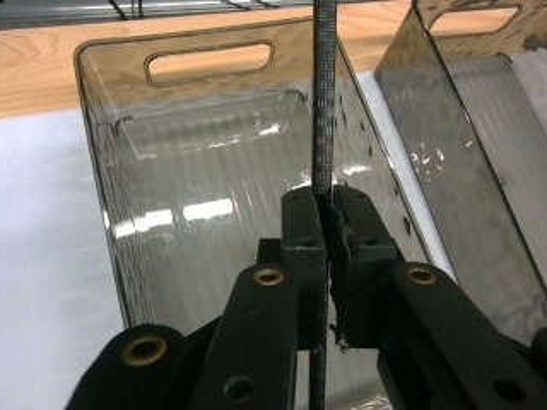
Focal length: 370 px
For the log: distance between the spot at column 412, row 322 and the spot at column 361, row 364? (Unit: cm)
20.4 cm

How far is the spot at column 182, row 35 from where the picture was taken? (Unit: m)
0.220 m

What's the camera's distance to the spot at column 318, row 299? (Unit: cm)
8.0 cm

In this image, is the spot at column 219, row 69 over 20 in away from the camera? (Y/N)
N

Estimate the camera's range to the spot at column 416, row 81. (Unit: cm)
27.0 cm

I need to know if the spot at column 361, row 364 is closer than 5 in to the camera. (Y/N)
N

